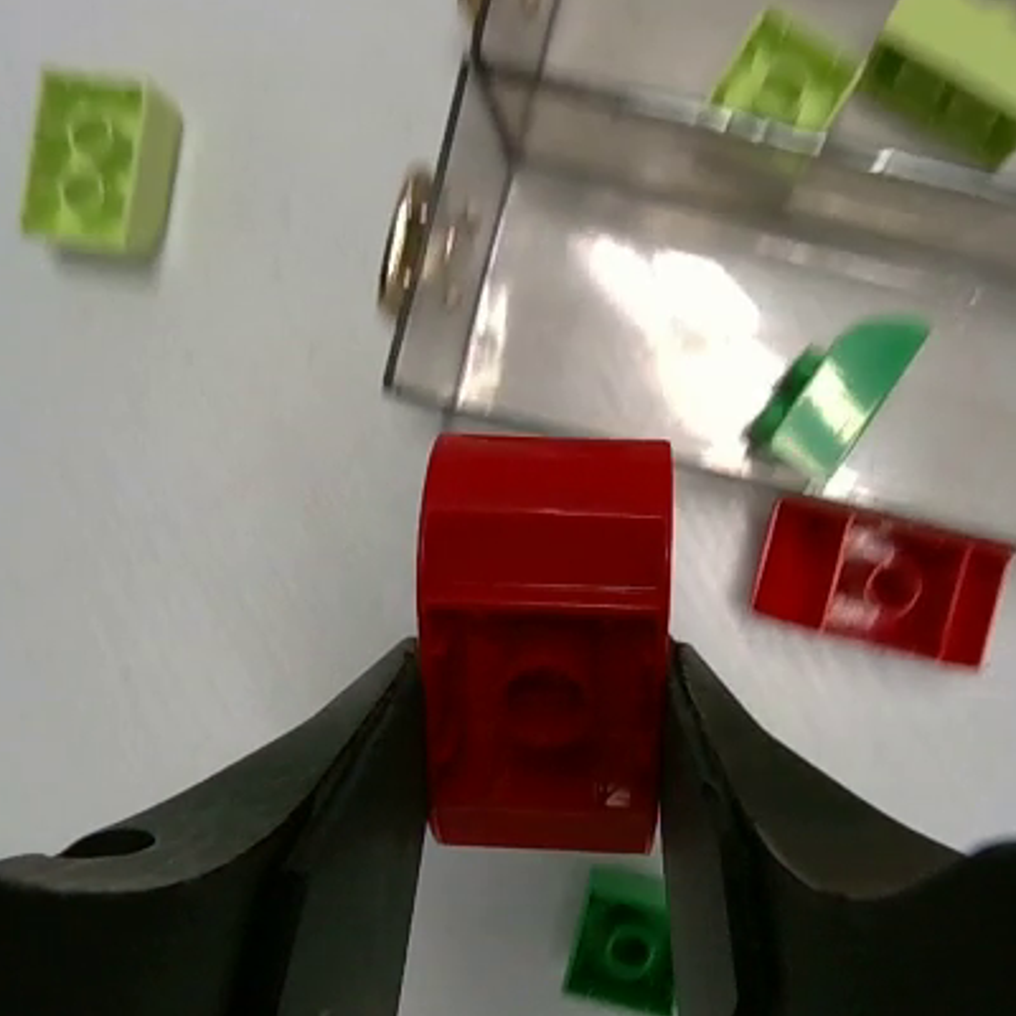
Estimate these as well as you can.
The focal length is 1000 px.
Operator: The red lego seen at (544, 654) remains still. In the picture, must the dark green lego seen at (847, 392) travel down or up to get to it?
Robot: down
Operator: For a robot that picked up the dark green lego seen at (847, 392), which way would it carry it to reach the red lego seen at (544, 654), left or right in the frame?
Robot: left
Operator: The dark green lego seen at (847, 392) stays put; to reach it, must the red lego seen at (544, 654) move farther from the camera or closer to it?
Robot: farther
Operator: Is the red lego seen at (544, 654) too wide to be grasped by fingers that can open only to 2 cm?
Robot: yes
